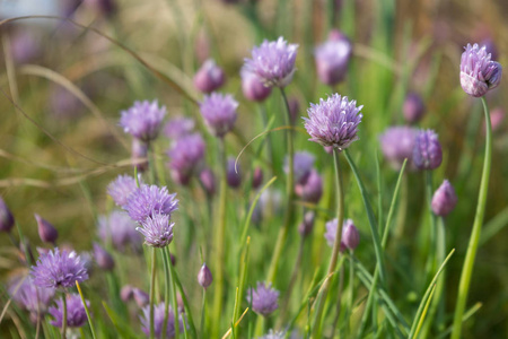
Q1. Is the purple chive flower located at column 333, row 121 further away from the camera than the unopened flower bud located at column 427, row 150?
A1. No

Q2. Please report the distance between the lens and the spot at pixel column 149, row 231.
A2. It's 42.2 centimetres away.

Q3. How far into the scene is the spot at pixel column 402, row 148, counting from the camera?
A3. Roughly 62.7 centimetres from the viewpoint.

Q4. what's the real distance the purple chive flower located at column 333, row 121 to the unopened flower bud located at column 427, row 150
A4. Straight line: 10.1 centimetres.

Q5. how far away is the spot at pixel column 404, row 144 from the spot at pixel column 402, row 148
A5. They're about 0.4 centimetres apart.

